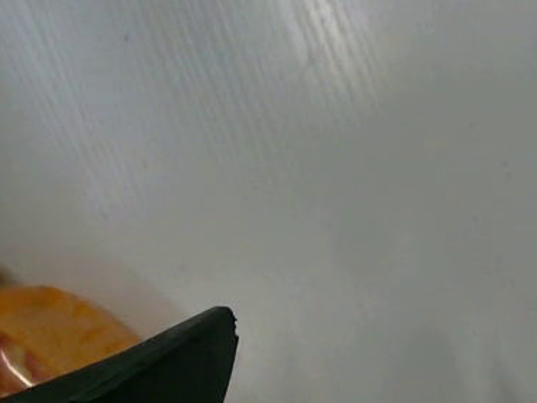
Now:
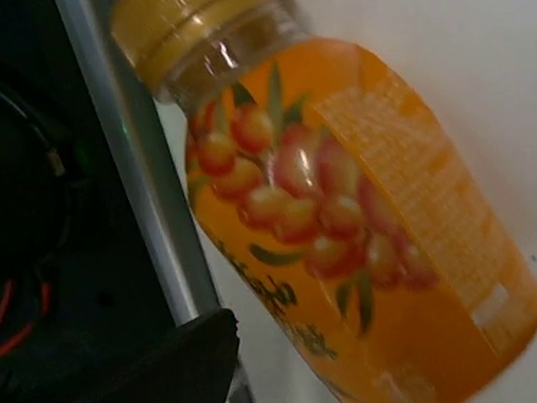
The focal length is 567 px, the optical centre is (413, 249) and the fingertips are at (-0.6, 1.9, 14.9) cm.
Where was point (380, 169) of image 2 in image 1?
[40, 346]
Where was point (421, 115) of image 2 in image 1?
[84, 313]
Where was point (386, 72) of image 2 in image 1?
[62, 296]
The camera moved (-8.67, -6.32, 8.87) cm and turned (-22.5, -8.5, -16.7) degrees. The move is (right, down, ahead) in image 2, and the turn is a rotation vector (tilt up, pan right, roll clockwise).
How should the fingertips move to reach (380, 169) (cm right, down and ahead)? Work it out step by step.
Match in image 1: (40, 346)
Lens distortion: small
Corrected for the turn = (40, 346) rotated by (22.5, 8.5, 16.7) degrees = (157, 27)
Shift in x = 157 - 380 = -223 px
Pixels from centre = 157 - 413 = -256 px
Depth = (focal length * move right - pixels from centre * move ahead) / shift = (567 * (-8.67) - (-256) * 8.87) / (-223) = (-4915.89 - (-2270.72)) / (-223) = -2645.17 / (-223) = 11.9 cm
Right of the camera = (x - centre x) * depth / focal length = (380 - 413) * 11.9 / 567 = -0.7 cm
Down from the camera = (y - centre y) * depth / focal length = (169 - 249) * 11.9 / 567 = -1.7 cm
Offset = (right, down, depth) - fingertips = (-0.7, -1.7, 11.9) - (-0.6, 1.9, 14.9) = (-0.1, -3.6, -3.0) cm
Is that point where the fingertips would close? no
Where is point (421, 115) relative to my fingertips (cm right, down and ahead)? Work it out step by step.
Match in image 1: (84, 313)
Lens distortion: small
Corrected for the turn = (84, 313) rotated by (22.5, 8.5, 16.7) degrees = (199, 5)
Shift in x = 199 - 421 = -222 px
Pixels from centre = 199 - 413 = -214 px
Depth = (focal length * move right - pixels from centre * move ahead) / shift = (567 * (-8.67) - (-214) * 8.87) / (-222) = (-4915.89 - (-1898.18)) / (-222) = -3017.71 / (-222) = 13.6 cm
Right of the camera = (x - centre x) * depth / focal length = (421 - 413) * 13.6 / 567 = 0.2 cm
Down from the camera = (y - centre y) * depth / focal length = (115 - 249) * 13.6 / 567 = -3.2 cm
Offset = (right, down, depth) - fingertips = (0.2, -3.2, 13.6) - (-0.6, 1.9, 14.9) = (0.8, -5.1, -1.3) cm
Is that point where the fingertips would close? no
